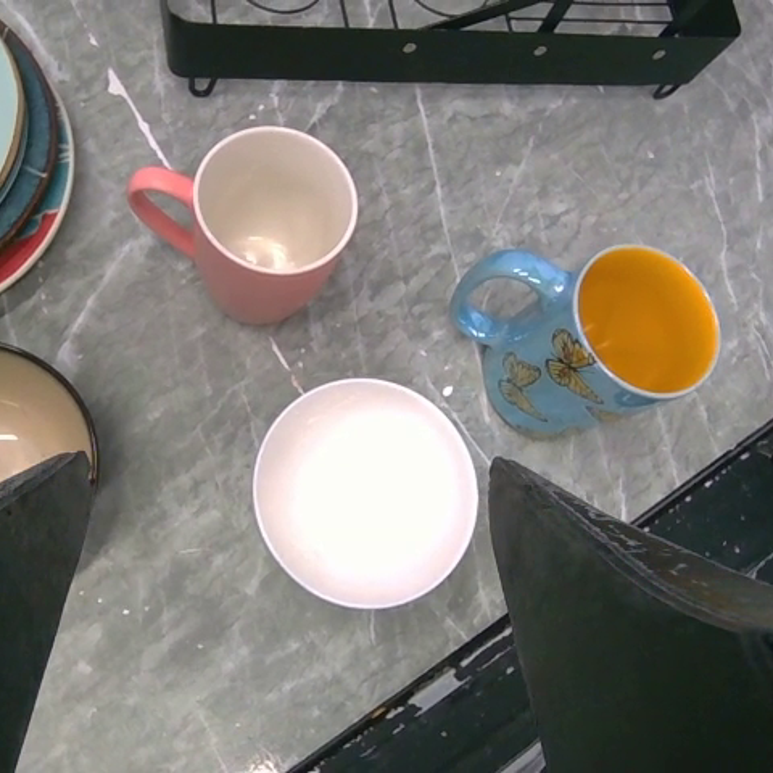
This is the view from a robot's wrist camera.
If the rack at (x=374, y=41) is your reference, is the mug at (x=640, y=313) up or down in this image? down
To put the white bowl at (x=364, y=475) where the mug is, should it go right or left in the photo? right
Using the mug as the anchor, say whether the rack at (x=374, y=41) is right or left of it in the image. left
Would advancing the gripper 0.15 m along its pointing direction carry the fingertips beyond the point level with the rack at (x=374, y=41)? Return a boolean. False
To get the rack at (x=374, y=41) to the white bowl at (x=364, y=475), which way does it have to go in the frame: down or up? down
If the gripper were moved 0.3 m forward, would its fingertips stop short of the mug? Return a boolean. False
